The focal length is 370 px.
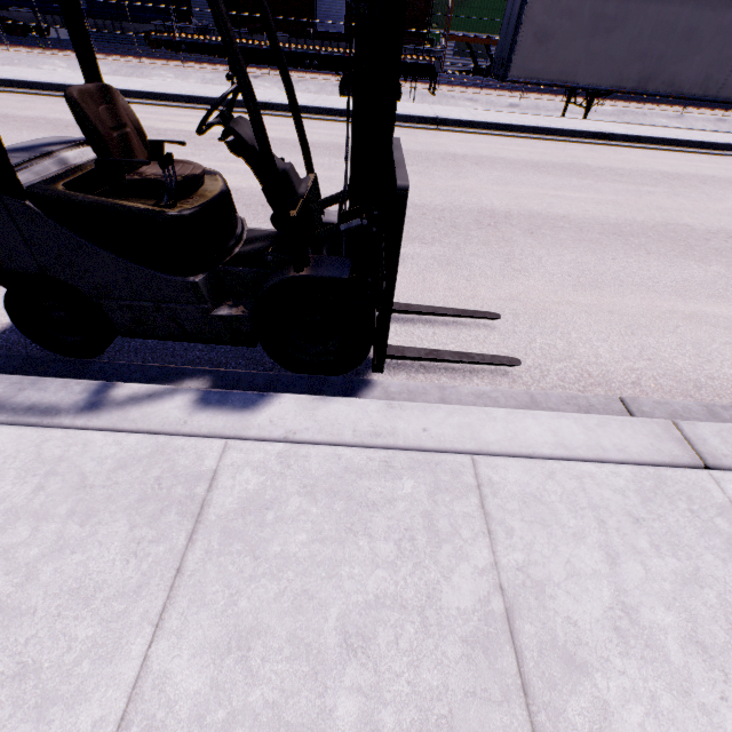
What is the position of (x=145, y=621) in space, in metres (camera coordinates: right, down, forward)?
(-0.77, 0.89, 1.27)

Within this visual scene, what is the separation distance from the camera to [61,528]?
148 centimetres

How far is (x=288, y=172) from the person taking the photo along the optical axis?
219 centimetres

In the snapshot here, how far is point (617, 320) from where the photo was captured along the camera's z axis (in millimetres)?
3484

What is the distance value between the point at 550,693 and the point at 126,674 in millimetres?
1378

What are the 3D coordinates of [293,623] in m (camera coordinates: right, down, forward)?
(-0.26, 0.92, 1.30)

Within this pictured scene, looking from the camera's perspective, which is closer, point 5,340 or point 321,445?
point 321,445

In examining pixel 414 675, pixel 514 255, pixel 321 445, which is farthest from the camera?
pixel 514 255

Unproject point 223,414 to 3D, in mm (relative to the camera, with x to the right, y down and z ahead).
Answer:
(-756, 258, 1944)

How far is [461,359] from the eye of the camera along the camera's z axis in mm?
2732

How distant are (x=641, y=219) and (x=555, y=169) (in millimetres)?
2866

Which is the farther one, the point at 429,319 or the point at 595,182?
the point at 595,182

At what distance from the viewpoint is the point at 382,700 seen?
1165 millimetres

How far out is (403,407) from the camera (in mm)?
2072

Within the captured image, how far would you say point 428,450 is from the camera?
1.89m

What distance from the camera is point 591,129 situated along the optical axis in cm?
1084

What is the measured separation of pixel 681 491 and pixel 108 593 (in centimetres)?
256

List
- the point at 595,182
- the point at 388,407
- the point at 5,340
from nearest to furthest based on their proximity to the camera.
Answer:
the point at 388,407 → the point at 5,340 → the point at 595,182

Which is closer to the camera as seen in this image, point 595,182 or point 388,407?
point 388,407

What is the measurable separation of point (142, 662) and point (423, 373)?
2134 millimetres

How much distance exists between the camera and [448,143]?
9266mm

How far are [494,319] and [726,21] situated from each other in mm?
17680

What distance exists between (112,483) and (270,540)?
2.56 ft
